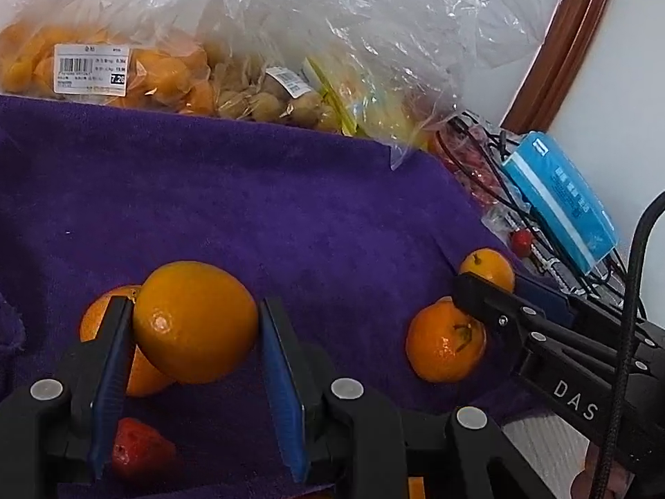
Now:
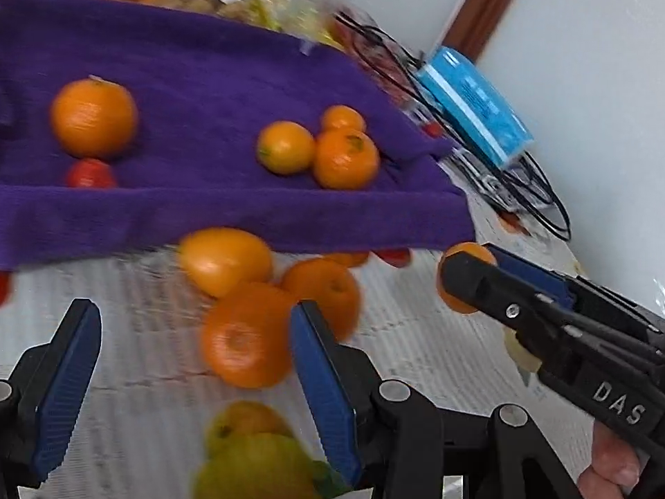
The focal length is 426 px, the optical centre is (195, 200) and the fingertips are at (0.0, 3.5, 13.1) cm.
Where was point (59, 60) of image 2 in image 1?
[88, 205]
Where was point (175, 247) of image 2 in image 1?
out of view
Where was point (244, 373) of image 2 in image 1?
out of view
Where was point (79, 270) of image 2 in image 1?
out of view
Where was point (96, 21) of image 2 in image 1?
[135, 142]
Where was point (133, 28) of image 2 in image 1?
[183, 150]
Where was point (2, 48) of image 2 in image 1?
[10, 195]
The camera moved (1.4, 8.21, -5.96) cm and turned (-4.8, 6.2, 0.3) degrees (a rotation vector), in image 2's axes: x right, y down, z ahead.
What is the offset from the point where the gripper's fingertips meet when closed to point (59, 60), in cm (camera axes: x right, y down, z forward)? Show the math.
Same point in image 1: (88, 205)
Lens distortion: too large to triangulate
Depth by eye ≈ 27.6 cm
Right of the camera ≈ -9.5 cm
Down from the camera ≈ -9.8 cm
From the fingertips = (right, down, depth) - fingertips = (-9.5, -9.8, 27.6) - (0.0, 3.5, 13.1) = (-9.5, -13.3, 14.5) cm
Between the fingers? no
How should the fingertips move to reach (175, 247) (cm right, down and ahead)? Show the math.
Same point in image 1: out of view, so can't triangulate
Depth by eye ≈ 20.0 cm
Right of the camera = (x - centre x) · depth / focal length = (175 - 195) · 20.0 / 426 = -0.9 cm
Down from the camera = (y - centre y) · depth / focal length = (247 - 200) · 20.0 / 426 = 2.2 cm
From the fingertips = (right, down, depth) - fingertips = (-0.9, 2.2, 20.0) - (0.0, 3.5, 13.1) = (-0.9, -1.3, 6.9) cm
Between the fingers? no
